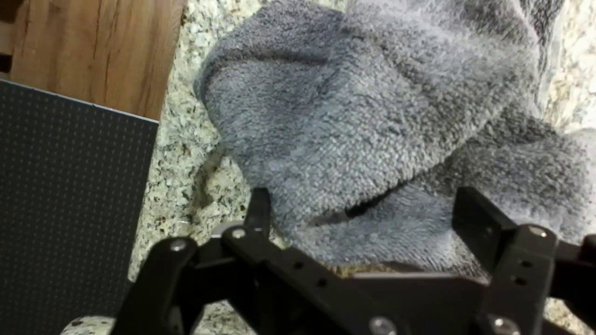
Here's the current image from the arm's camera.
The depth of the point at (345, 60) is 17.2 centimeters.
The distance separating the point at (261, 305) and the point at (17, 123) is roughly 138.3 centimeters.
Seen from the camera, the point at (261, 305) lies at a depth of 9.9 centimeters.
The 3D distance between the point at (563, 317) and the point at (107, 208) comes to 126.3 centimeters.
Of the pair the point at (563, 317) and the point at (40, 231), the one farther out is the point at (40, 231).
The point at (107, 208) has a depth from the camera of 119.3 centimeters.
